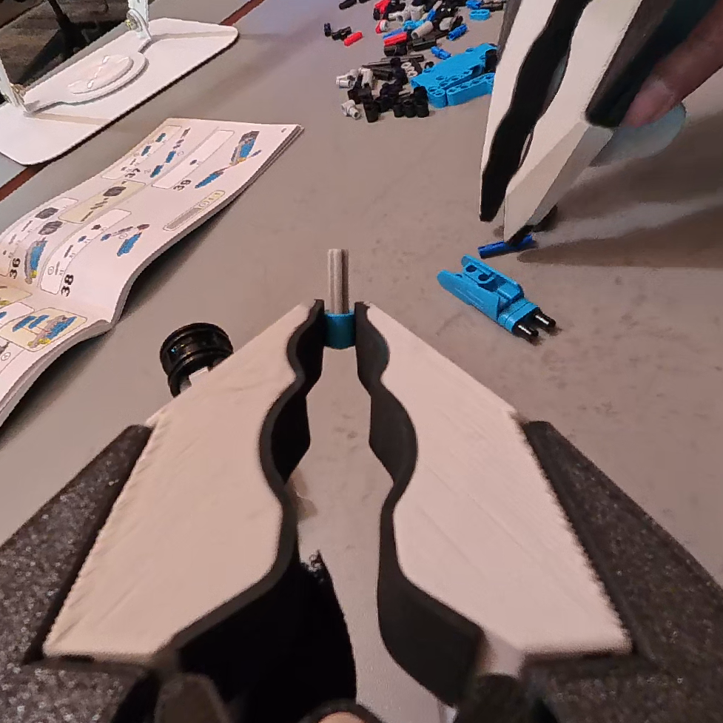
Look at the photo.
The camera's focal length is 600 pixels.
Q1. distance from camera to the small blue sleeve at (337, 329)?
1: 2 cm
2: 4 cm
3: 8 cm
4: 14 cm
A1. 4

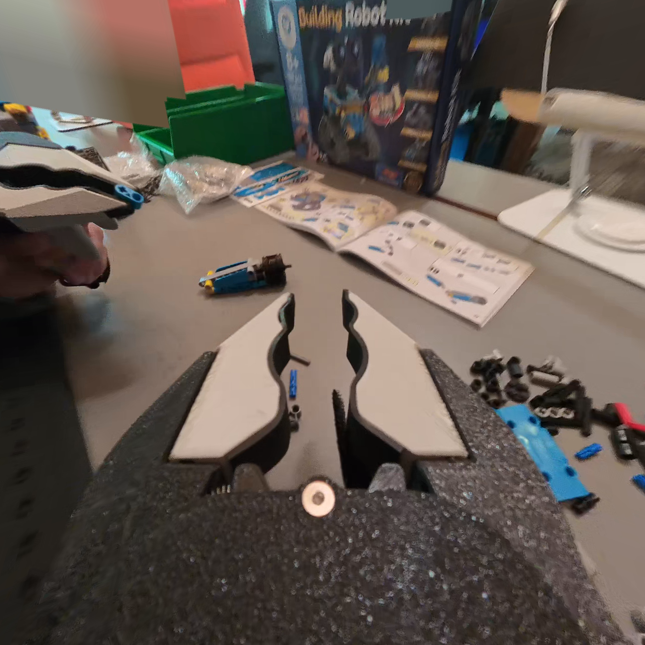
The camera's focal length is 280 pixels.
Q2. distance from camera to the open instruction booklet at (419, 261)?
1: 8 cm
2: 16 cm
3: 32 cm
A2. 3

